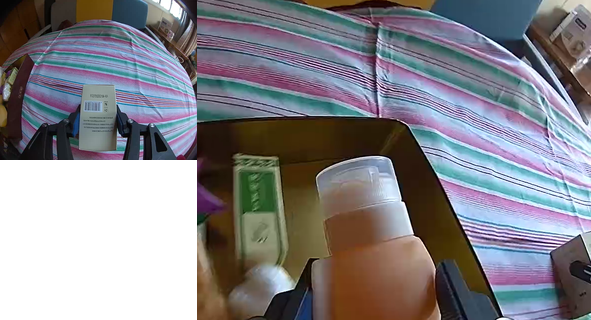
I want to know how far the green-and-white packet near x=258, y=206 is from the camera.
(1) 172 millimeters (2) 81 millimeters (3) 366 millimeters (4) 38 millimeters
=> 1
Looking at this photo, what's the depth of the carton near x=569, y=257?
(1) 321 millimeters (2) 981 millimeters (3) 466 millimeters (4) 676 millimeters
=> 1
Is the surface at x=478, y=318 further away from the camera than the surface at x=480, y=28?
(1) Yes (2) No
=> 2
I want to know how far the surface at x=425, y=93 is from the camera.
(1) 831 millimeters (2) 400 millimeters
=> 2
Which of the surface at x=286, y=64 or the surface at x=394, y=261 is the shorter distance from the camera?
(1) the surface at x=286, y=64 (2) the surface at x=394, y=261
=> 2
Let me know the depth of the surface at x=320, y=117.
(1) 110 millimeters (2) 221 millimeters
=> 2
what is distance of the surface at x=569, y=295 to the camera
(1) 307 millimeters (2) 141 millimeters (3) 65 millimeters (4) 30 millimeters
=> 1
